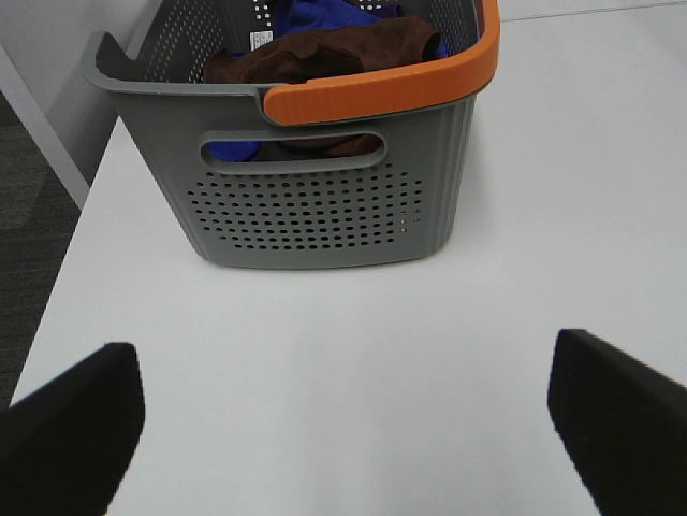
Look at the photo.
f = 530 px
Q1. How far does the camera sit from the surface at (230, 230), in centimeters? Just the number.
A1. 41.4

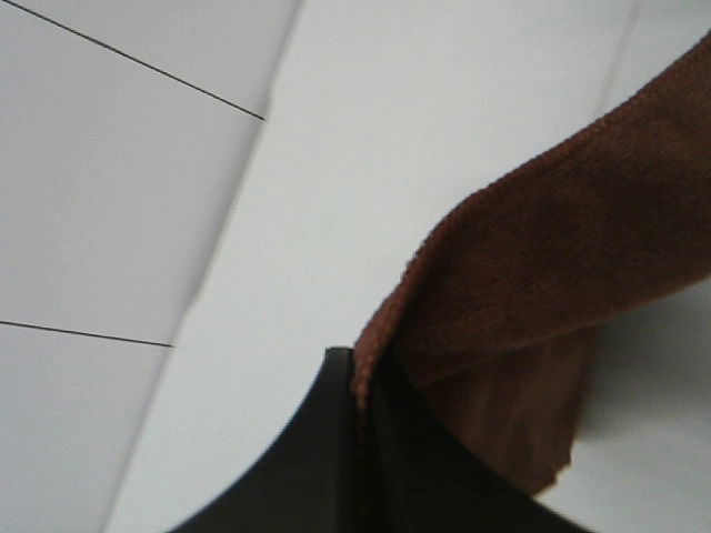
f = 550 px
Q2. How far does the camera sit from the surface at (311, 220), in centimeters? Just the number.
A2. 59.6

